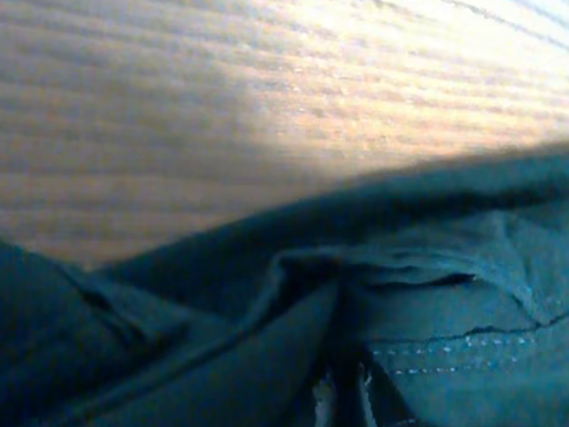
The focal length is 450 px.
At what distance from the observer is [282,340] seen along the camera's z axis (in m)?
0.104

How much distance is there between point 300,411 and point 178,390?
0.036 metres

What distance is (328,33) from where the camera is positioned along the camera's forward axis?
13.1 cm

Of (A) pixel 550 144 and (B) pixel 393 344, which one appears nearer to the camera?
(B) pixel 393 344

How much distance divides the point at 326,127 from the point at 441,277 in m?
0.056

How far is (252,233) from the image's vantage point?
0.364 ft

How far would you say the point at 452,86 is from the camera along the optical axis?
14.8 cm

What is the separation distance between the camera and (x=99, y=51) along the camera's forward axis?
10.5cm

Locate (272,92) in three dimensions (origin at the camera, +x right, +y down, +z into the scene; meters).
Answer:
(-0.003, -0.032, 0.120)

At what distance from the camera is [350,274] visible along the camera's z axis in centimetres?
12.0

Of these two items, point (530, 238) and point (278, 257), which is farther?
point (530, 238)

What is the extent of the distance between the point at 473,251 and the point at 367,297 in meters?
0.042

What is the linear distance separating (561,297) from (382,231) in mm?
83

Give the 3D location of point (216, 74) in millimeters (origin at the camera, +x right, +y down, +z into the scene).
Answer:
(-16, -34, 115)

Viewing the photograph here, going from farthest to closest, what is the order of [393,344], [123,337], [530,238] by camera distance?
[530,238], [393,344], [123,337]

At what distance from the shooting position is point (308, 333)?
0.351 ft

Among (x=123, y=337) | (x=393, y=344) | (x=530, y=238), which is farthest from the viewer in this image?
(x=530, y=238)

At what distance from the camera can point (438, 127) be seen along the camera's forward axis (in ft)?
0.467

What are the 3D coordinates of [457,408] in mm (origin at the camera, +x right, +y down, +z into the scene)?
(54, 61, 131)

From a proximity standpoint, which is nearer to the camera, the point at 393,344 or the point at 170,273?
the point at 170,273

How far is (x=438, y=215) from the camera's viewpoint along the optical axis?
0.138 meters

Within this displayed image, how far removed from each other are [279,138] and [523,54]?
0.389 feet

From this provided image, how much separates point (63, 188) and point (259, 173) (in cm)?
4.2
